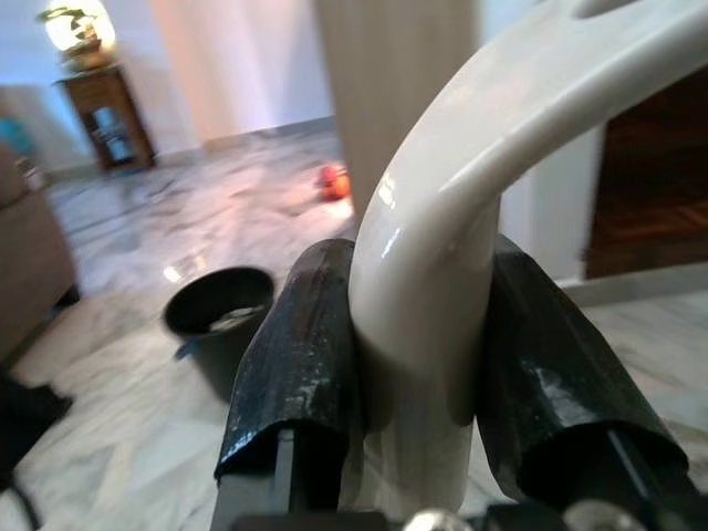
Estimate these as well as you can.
The camera is separated from the surface at (682, 500) by 6.6 cm.
The estimated depth of the surface at (566, 114) from the camera is 6.6 cm.
Looking through the camera, the surface at (73, 502) is about 98.8 cm away.
From the camera's viewpoint, the farther of the surface at (354, 345) and the surface at (405, 505) is the surface at (405, 505).
